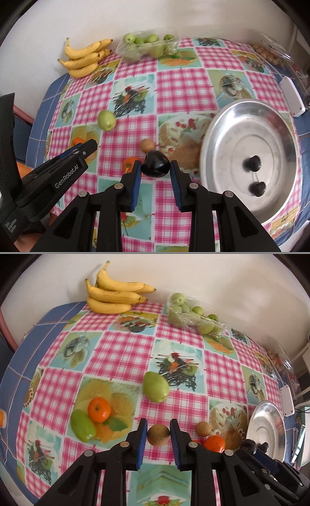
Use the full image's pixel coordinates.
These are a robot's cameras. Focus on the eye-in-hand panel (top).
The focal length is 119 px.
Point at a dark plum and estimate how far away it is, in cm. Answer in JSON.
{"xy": [155, 164], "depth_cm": 10.8}
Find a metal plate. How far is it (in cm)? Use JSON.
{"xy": [222, 134], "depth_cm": 18.6}
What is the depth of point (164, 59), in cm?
28.8
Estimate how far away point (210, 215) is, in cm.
4.6
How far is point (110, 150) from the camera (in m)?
0.23
